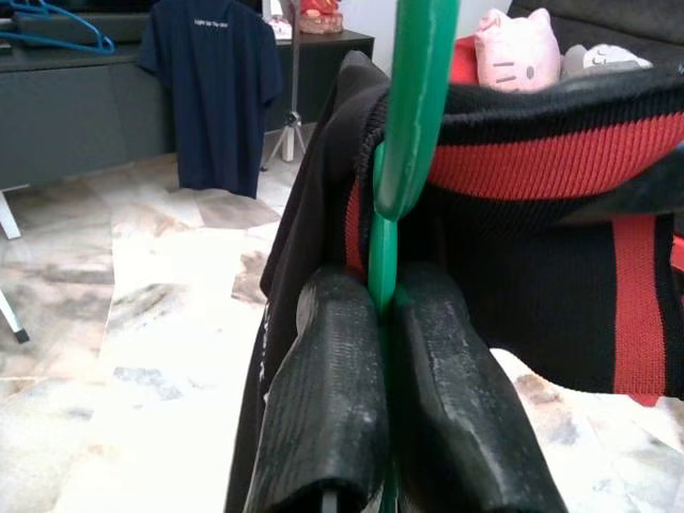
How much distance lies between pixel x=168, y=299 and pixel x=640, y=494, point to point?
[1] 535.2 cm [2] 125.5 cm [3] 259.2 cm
[2] 125.5 cm
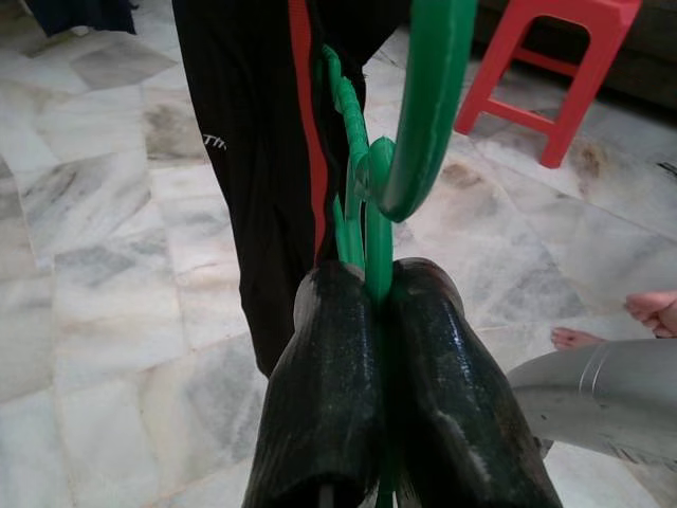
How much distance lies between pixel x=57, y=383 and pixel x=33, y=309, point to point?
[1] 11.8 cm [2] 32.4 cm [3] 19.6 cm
[3] 19.6 cm
